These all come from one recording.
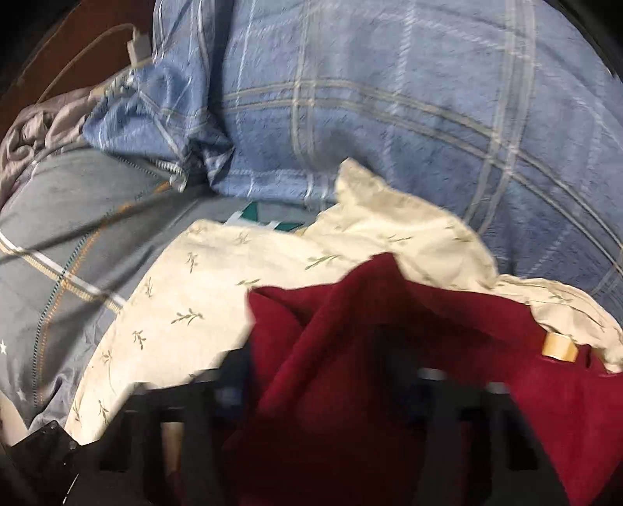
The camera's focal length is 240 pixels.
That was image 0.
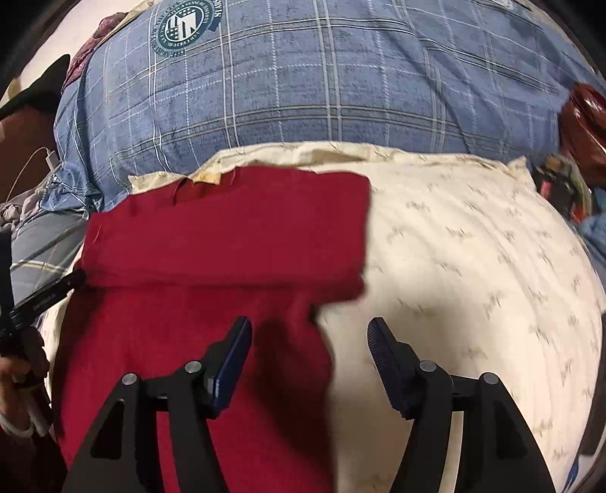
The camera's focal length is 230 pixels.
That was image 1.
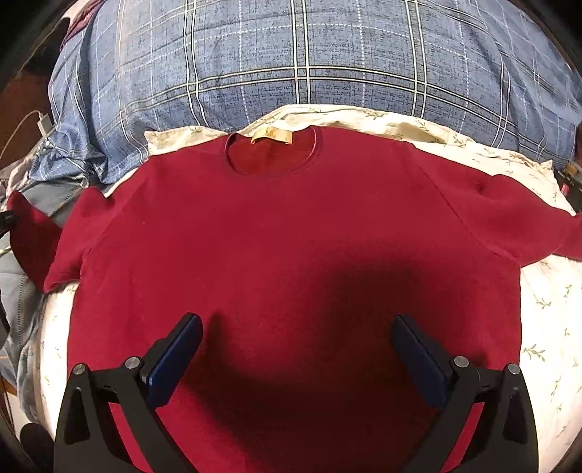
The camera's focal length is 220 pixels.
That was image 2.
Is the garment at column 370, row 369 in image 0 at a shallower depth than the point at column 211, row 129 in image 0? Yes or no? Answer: Yes
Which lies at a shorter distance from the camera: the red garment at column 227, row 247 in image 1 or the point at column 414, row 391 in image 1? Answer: Weighing the red garment at column 227, row 247 in image 1 against the point at column 414, row 391 in image 1 for camera distance, the nearer is the point at column 414, row 391 in image 1.
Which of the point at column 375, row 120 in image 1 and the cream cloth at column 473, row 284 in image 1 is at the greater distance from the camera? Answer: Comparing the point at column 375, row 120 in image 1 with the cream cloth at column 473, row 284 in image 1, the object at greater depth is the point at column 375, row 120 in image 1.
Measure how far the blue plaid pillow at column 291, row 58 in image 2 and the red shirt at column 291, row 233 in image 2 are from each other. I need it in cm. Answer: The blue plaid pillow at column 291, row 58 in image 2 and the red shirt at column 291, row 233 in image 2 sit about 23.5 cm from each other.
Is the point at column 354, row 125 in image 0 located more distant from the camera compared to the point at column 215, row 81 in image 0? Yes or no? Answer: No
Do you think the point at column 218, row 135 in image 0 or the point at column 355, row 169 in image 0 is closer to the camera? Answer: Comparing the point at column 218, row 135 in image 0 with the point at column 355, row 169 in image 0, the nearer to the camera is the point at column 355, row 169 in image 0.
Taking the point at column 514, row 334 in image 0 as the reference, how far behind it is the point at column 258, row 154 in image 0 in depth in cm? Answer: From the camera, the point at column 258, row 154 in image 0 is more distant than the point at column 514, row 334 in image 0 by 10.6 cm.
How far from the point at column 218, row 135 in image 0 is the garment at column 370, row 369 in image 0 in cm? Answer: The vector from the garment at column 370, row 369 in image 0 to the point at column 218, row 135 in image 0 has a length of 24.5 cm.
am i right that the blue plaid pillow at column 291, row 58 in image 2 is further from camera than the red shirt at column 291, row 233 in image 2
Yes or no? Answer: Yes
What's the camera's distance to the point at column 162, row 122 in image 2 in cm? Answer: The camera sees the point at column 162, row 122 in image 2 at a depth of 25.8 cm.
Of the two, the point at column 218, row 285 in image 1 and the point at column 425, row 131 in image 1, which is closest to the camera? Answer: From the camera's viewpoint, the closer of the point at column 218, row 285 in image 1 and the point at column 425, row 131 in image 1 is the point at column 218, row 285 in image 1.
